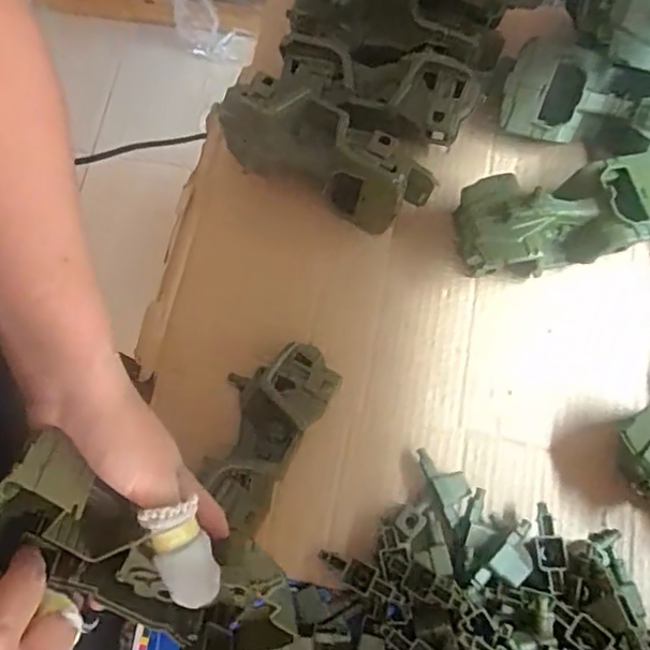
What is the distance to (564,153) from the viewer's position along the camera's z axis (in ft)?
1.963

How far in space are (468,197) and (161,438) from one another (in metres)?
0.339

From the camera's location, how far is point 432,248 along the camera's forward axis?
0.550m

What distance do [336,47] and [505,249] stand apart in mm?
224

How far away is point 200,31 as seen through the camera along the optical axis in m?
1.523

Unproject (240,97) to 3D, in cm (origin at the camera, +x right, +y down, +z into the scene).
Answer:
(-7.1, -19.0, 51.8)

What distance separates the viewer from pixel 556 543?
446 mm

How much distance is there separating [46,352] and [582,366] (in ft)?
1.365

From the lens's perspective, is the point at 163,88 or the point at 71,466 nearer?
the point at 71,466

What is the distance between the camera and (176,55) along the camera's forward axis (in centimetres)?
157.0

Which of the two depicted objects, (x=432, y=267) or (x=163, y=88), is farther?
(x=163, y=88)

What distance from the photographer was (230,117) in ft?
1.737

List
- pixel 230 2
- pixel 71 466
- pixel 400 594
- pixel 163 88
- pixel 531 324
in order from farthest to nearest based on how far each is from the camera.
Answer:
pixel 163 88 → pixel 230 2 → pixel 531 324 → pixel 400 594 → pixel 71 466

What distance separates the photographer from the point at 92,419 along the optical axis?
0.264 m

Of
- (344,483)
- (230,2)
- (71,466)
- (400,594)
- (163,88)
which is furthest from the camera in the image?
(163,88)

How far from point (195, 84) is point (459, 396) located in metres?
1.368

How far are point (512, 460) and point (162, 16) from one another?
145.2cm

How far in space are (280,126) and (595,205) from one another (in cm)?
26.2

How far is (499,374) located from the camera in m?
0.516

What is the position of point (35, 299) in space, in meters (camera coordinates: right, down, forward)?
(-0.130, -0.011, 0.270)

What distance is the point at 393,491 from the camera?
47.4 centimetres

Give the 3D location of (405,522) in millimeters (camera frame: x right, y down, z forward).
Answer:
(58, 143, 447)
